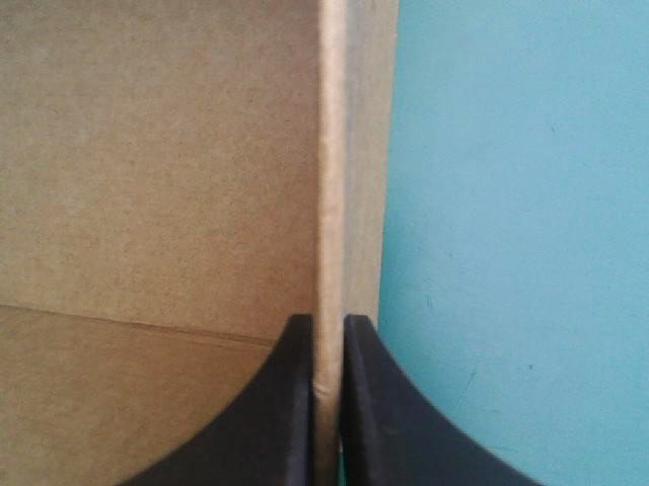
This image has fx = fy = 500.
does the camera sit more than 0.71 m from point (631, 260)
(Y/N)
N
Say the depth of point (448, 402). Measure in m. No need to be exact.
The depth is 0.34 m.
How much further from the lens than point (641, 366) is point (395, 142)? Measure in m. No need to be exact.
Roughly 0.07 m farther from the camera.
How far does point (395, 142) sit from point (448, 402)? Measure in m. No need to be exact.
Around 0.19 m, point to point.
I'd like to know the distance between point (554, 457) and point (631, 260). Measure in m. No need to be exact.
They're about 0.14 m apart.
